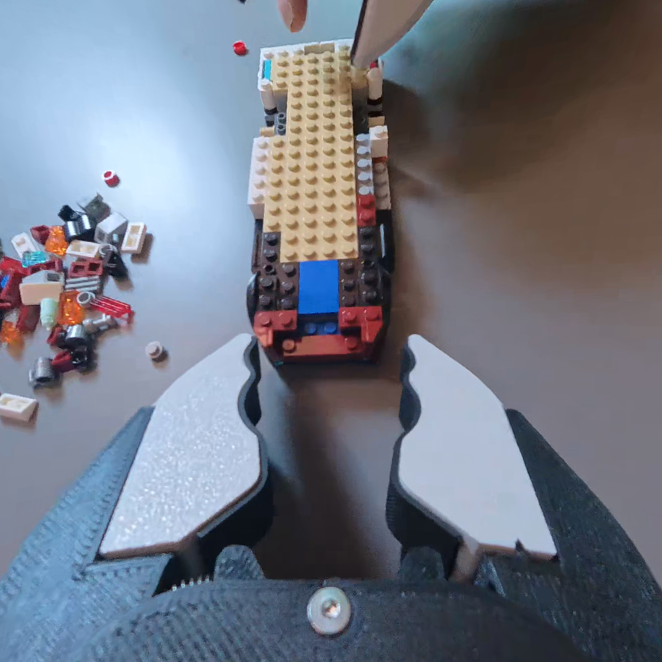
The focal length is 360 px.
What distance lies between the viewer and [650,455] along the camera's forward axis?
0.127 meters

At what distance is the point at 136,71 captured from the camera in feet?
0.814

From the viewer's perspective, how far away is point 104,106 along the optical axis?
0.237 metres

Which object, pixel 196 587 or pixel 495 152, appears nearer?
pixel 196 587

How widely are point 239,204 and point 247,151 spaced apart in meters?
0.037

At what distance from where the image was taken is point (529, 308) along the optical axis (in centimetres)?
15.5

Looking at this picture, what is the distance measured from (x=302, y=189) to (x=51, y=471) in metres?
0.160

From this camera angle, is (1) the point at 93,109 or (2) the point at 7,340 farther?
(1) the point at 93,109

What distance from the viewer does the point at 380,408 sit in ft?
0.470

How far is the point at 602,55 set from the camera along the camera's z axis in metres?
0.213

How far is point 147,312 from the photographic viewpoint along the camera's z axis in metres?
0.173

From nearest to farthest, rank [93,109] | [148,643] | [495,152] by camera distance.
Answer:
[148,643], [495,152], [93,109]

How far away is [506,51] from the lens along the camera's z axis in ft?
0.727

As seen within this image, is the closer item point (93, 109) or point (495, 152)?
point (495, 152)

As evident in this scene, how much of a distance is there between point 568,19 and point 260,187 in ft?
0.698

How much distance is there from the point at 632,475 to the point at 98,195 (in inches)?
10.57

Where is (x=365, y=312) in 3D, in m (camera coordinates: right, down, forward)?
(0.013, -0.006, 0.136)

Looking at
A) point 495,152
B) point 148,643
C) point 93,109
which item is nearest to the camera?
point 148,643

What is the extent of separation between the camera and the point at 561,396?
5.45 inches

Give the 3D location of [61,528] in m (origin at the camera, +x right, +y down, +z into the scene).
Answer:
(-0.047, 0.035, 0.061)

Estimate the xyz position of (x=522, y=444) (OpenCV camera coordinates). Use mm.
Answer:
(44, 26, 80)

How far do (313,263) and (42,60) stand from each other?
0.268 metres

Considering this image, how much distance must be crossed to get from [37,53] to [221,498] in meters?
0.348
